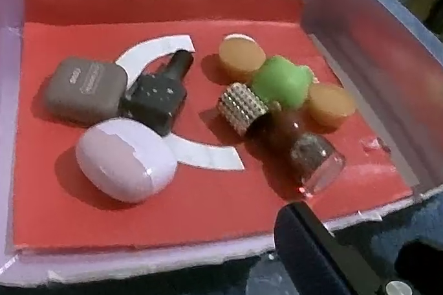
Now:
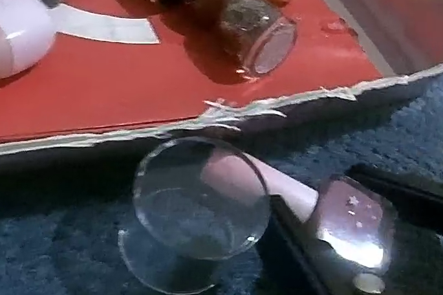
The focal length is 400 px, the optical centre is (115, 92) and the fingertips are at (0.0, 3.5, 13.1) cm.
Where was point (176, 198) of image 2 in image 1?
[263, 286]
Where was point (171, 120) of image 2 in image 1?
[256, 231]
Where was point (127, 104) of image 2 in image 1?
[227, 219]
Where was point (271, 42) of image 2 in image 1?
[327, 172]
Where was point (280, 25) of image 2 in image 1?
[333, 159]
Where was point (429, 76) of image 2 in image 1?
[438, 192]
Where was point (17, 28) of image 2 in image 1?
[153, 164]
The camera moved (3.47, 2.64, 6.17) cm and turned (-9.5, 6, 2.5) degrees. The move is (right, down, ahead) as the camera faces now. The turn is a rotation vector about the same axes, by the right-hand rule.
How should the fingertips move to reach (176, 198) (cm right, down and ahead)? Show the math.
Match in image 1: (263, 286)
Lens distortion: too large to triangulate
Depth by eye: about 10.1 cm
Right of the camera = (x - centre x) * depth / focal length = (176 - 115) * 10.1 / 400 = 1.5 cm
Down from the camera = (y - centre y) * depth / focal length = (198 - 92) * 10.1 / 400 = 2.7 cm
From the fingertips = (right, down, depth) - fingertips = (1.5, 2.7, 10.1) - (0.0, 3.5, 13.1) = (1.5, -0.8, -3.0) cm
Would closing now pinch that exact spot? maybe
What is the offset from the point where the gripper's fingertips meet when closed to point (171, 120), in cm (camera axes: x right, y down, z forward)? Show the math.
Match in image 1: (256, 231)
Lens distortion: too large to triangulate
Depth by eye: about 15.4 cm
Right of the camera = (x - centre x) * depth / focal length = (171 - 115) * 15.4 / 400 = 2.2 cm
Down from the camera = (y - centre y) * depth / focal length = (120 - 92) * 15.4 / 400 = 1.1 cm
From the fingertips = (right, down, depth) - fingertips = (2.2, 1.1, 15.4) - (0.0, 3.5, 13.1) = (2.2, -2.4, 2.3) cm
Would closing now pinch that exact spot? no
